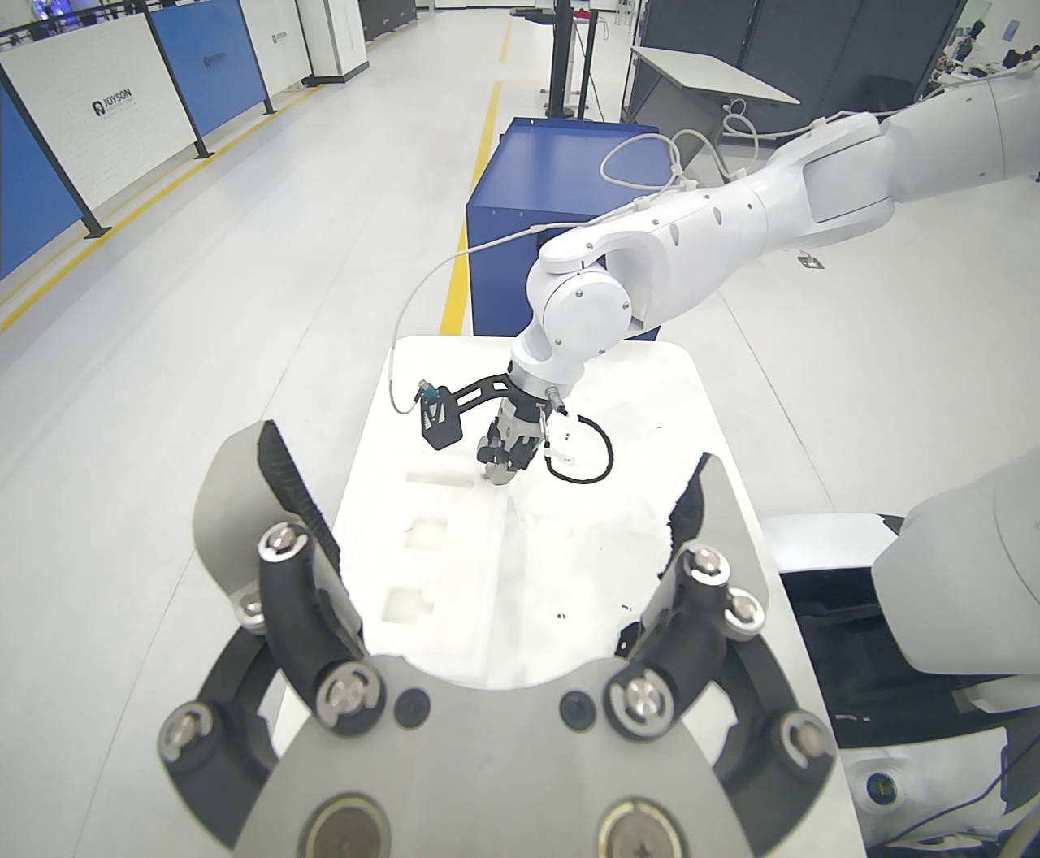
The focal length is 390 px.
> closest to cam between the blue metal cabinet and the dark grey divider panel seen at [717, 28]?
the blue metal cabinet
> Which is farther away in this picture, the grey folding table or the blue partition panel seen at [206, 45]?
the blue partition panel
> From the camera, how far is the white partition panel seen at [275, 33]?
152.2 inches
